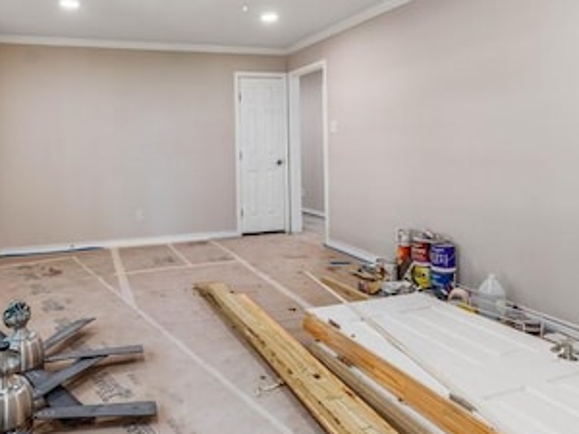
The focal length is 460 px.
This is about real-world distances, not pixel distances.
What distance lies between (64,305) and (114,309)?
0.43 m

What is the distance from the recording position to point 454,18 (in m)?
3.73

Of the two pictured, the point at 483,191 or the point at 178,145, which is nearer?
the point at 483,191

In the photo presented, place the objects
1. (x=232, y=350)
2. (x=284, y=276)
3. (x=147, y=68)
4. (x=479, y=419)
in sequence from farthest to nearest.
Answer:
1. (x=147, y=68)
2. (x=284, y=276)
3. (x=232, y=350)
4. (x=479, y=419)

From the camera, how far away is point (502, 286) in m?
3.66

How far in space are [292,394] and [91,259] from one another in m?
3.18

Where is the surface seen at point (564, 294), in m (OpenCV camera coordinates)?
(1.64, 0.44, 3.30)

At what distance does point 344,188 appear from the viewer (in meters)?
5.26

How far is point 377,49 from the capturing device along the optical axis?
4.56 meters

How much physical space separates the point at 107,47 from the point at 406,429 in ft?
15.9

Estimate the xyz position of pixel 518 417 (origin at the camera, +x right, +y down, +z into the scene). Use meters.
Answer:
(0.78, 0.70, 1.94)

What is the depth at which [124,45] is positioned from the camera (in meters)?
5.02

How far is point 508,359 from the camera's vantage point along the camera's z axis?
239cm

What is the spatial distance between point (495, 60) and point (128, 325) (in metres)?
3.18

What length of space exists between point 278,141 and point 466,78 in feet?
9.55

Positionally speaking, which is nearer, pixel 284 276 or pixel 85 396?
pixel 85 396

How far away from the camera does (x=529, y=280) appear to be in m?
3.50

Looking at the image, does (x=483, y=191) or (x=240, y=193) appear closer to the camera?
(x=483, y=191)

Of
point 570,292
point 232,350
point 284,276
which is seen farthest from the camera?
point 284,276

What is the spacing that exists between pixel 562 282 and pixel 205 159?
12.7ft

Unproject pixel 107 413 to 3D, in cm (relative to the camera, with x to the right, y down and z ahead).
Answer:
(-81, 84, 196)

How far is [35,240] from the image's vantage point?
4.89 m

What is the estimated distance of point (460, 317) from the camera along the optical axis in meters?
2.91
